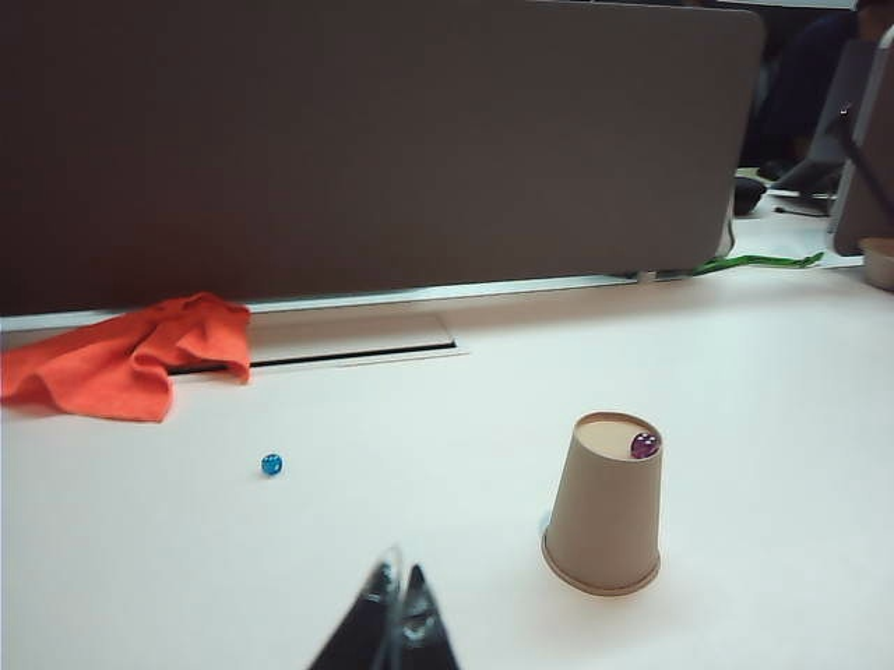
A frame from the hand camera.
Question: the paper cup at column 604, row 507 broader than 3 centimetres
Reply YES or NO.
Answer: YES

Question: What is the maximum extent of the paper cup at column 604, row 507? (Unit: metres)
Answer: 0.111

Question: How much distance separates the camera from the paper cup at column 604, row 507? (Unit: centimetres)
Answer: 37.2

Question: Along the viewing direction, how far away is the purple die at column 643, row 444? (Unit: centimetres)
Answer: 36.8

